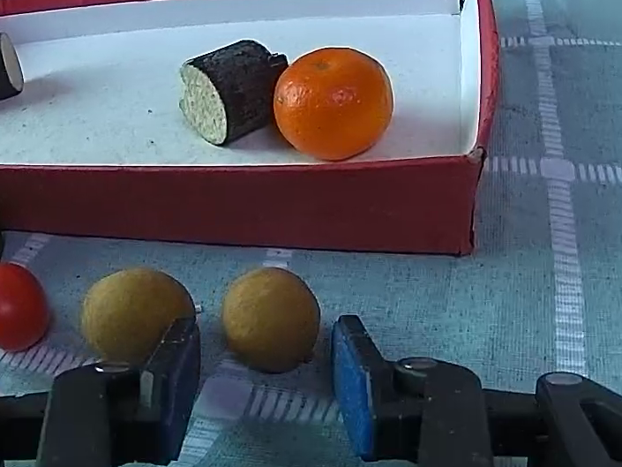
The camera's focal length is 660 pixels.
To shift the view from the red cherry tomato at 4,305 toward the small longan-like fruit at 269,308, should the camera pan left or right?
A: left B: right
B
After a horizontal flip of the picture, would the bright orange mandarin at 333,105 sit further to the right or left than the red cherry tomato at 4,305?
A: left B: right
A
